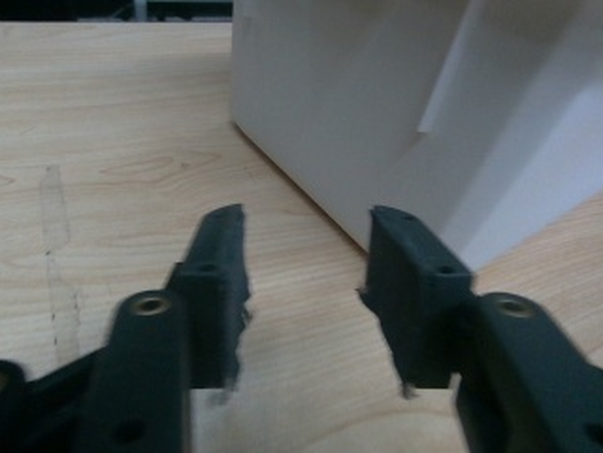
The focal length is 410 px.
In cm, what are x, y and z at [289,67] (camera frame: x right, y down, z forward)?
(-0.6, -6.9, 17.6)

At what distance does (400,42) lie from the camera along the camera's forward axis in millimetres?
129

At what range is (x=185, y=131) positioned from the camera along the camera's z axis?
9.00 inches

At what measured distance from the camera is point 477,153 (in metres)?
0.125

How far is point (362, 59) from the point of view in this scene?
143 millimetres

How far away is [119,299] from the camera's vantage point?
0.146m

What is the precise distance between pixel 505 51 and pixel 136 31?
30.2 centimetres

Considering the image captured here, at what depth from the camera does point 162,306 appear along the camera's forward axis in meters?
0.070

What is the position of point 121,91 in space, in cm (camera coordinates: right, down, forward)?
(-11.3, -8.5, 24.7)

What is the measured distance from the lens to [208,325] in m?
0.076

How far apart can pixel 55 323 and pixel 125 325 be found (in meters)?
0.091

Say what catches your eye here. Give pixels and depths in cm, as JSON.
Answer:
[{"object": "white storage box", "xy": [455, 114], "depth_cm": 12.5}]

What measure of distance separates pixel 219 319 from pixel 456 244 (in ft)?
0.324

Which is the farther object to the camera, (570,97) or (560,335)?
(570,97)

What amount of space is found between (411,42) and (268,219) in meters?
0.097

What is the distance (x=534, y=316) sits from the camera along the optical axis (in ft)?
0.231

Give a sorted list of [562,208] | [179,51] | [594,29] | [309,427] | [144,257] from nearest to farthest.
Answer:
[594,29]
[309,427]
[144,257]
[562,208]
[179,51]

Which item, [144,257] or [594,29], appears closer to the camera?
[594,29]
